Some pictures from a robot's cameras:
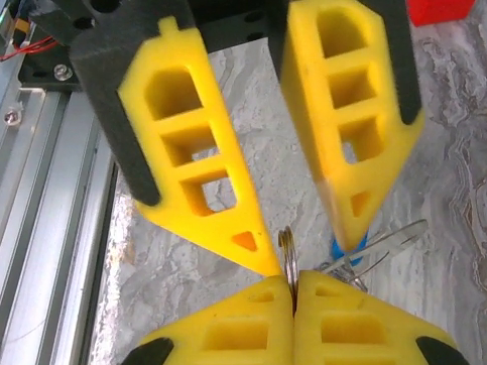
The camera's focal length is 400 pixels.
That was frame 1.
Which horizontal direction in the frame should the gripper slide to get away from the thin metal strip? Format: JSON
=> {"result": "right"}
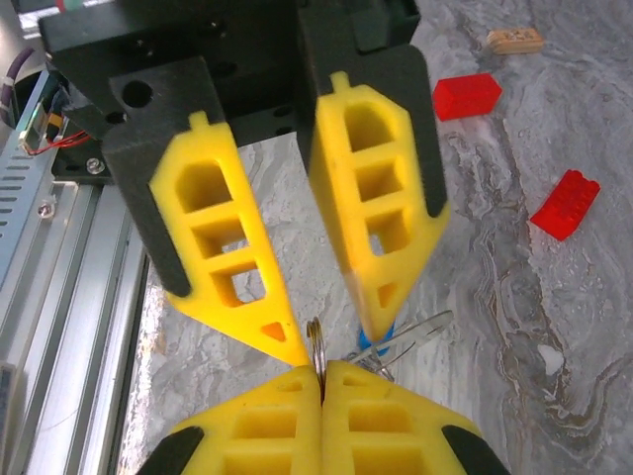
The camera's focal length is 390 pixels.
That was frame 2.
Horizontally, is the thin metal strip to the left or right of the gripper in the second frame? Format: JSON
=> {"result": "left"}
